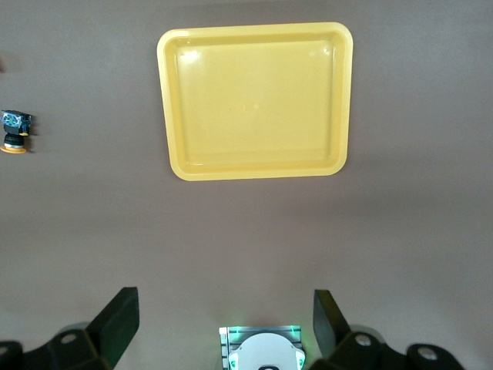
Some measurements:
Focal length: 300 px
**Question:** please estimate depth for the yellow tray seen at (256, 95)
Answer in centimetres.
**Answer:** About 55.5 centimetres.

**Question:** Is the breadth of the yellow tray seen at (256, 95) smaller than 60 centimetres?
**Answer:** Yes.

